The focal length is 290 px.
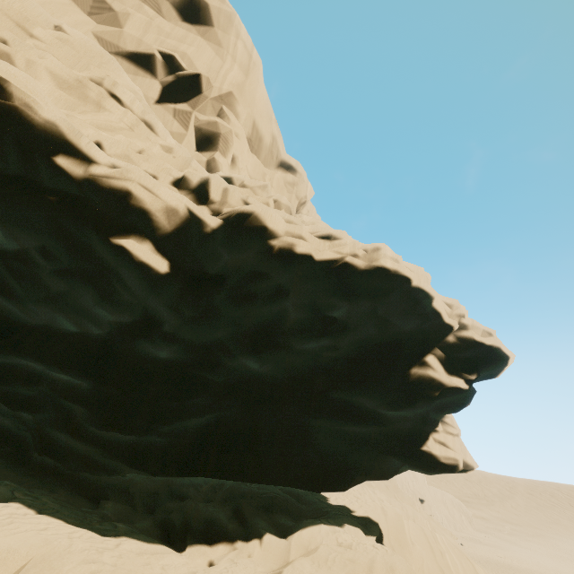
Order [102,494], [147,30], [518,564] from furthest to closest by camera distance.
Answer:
[518,564], [147,30], [102,494]

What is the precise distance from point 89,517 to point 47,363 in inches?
175

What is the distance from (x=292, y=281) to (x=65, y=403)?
796 cm

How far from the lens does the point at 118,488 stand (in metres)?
10.7

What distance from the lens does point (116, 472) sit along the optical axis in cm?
1037

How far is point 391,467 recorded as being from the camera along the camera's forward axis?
40.9 ft

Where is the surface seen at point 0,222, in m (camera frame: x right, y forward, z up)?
(-6.13, 6.14, 1.37)

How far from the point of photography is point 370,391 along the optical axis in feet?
32.9

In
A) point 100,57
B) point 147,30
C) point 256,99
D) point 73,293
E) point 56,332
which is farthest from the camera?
point 256,99

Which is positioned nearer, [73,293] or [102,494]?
[73,293]

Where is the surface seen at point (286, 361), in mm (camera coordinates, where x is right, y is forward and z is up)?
(-16, 10102, -2636)

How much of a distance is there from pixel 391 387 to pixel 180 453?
7.65 m

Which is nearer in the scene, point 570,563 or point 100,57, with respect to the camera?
point 100,57

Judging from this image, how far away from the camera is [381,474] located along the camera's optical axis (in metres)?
12.6

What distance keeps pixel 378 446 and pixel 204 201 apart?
1122 cm

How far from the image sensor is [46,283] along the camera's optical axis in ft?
23.2

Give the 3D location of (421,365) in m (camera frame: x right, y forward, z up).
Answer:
(4.56, 9.76, -2.67)

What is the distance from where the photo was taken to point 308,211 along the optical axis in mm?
36344

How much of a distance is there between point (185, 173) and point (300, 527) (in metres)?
11.9

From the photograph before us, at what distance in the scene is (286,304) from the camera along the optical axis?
873 centimetres

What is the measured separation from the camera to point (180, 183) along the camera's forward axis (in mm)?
8586

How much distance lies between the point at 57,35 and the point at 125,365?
11.9m

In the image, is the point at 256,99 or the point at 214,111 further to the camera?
the point at 256,99
